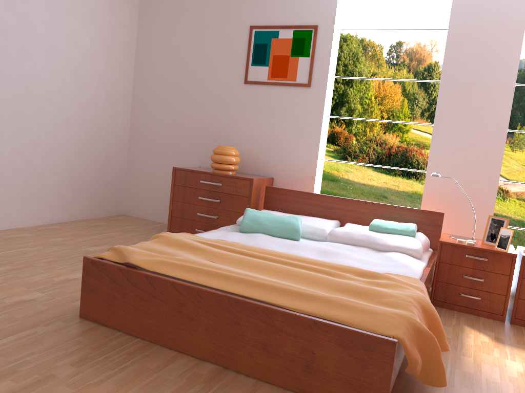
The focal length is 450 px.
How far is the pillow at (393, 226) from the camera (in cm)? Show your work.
Edge pixels: (369, 224), (416, 230)
Actual size ~ 33.4 cm
Size in pixels = sqrt((416 - 369)**2 + (230 - 224)**2) = 47 px
Depth = focal length * actual size / size in pixels = 450 * 33.4 / 47 = 319.8 cm
